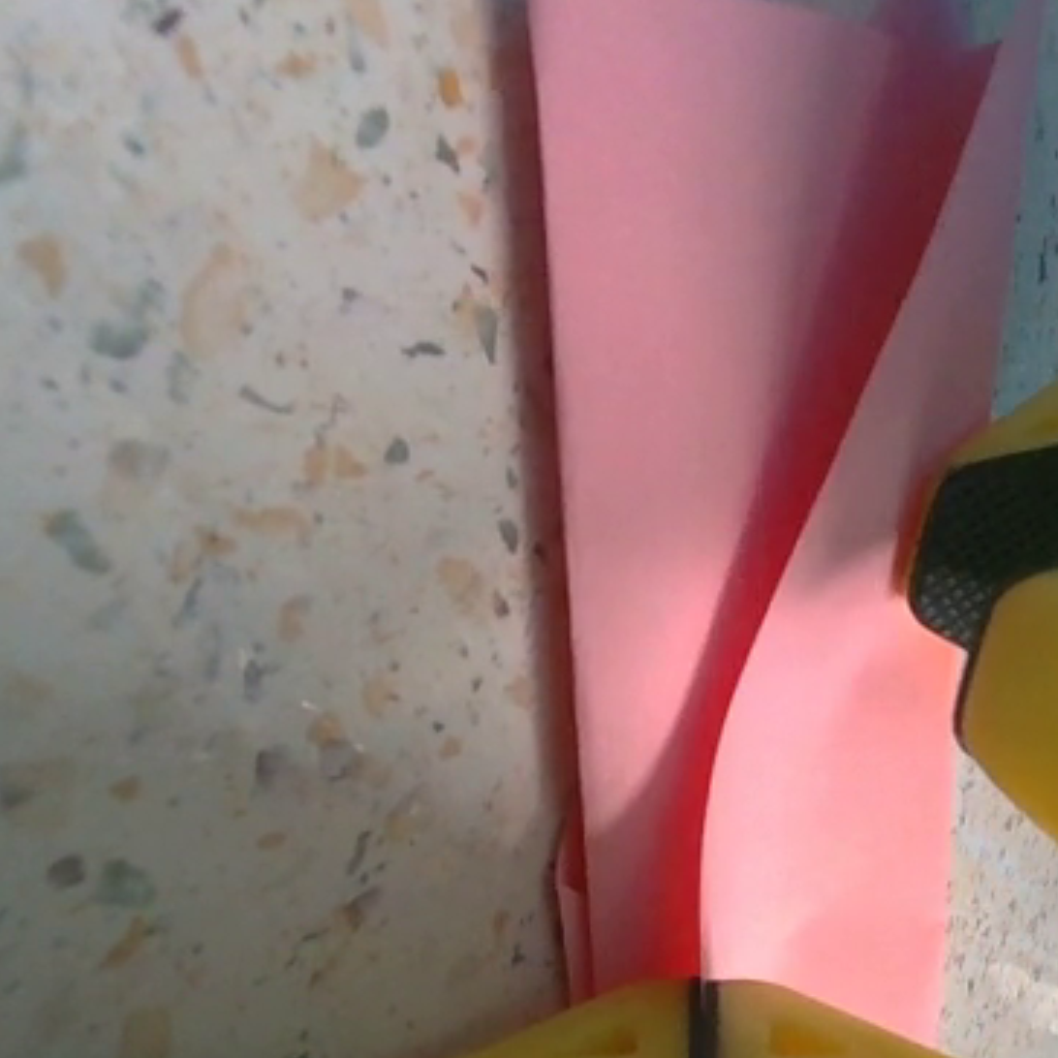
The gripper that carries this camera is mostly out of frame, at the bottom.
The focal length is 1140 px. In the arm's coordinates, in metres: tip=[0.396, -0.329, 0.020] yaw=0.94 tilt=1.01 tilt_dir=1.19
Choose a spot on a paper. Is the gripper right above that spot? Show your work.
Paper: pixel (783, 187)
Going straight down, the gripper lands at: (620, 1004)
Gap right in the picture ~ 0.017 m
Gap up in the picture ~ 0.067 m
Picture right, in the arm's axes = (cos(yaw), sin(yaw)) = (cos(0.94), sin(0.94)) = (0.590, 0.808)
Picture up, in the arm's axes = (-sin(yaw), cos(yaw)) = (-0.808, 0.590)
Move = gap right * picture right + gap up * picture up = 0.017 * (0.590, 0.808) + 0.067 * (-0.808, 0.590) = (-0.044, 0.053) m
Target = tip + move = (0.396, -0.329) + (-0.044, 0.053) = (0.352, -0.276) m
Length of the move = sqrt((-0.044)**2 + 0.053**2) = 0.069 m
Lined up (within 0.02 m)? 0.069 >= 0.02, so no
